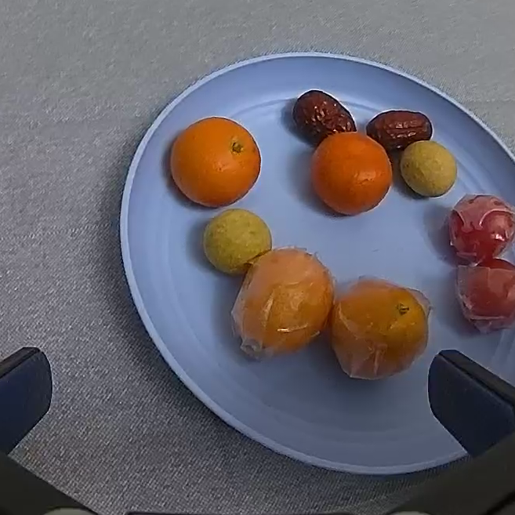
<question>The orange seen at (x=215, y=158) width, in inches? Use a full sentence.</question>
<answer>The physical width of the orange seen at (x=215, y=158) comes out to 1.5 in.</answer>
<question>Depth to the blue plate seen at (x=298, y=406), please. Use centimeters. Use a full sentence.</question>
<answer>The z-distance from the camera to the blue plate seen at (x=298, y=406) is 21.4 cm.</answer>
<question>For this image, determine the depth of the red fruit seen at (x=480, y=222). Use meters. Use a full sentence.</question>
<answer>The z-distance from the camera to the red fruit seen at (x=480, y=222) is 0.249 m.</answer>
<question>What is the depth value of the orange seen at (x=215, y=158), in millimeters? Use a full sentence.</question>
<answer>The distance between the lens and the orange seen at (x=215, y=158) is 239 mm.</answer>
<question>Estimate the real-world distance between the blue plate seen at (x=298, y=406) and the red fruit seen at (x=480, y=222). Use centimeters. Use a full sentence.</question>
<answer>The blue plate seen at (x=298, y=406) and the red fruit seen at (x=480, y=222) are 11.6 cm apart.</answer>
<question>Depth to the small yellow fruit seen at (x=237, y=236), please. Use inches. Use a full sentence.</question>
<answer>The camera sees the small yellow fruit seen at (x=237, y=236) at a depth of 9.0 in.</answer>
